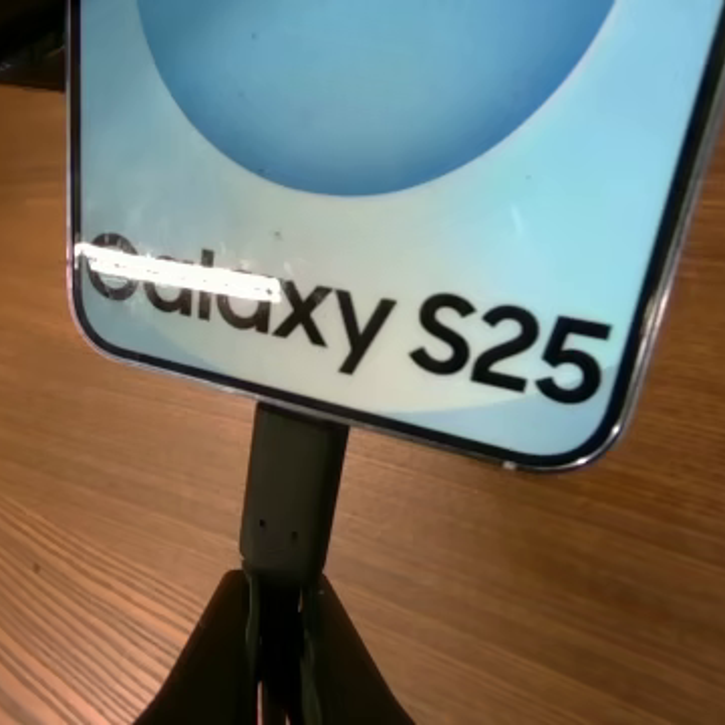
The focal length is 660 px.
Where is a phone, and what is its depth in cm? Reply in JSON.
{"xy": [385, 178], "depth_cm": 6.8}
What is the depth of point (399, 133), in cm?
6.7
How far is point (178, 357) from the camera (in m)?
0.08
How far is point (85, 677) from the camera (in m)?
0.39
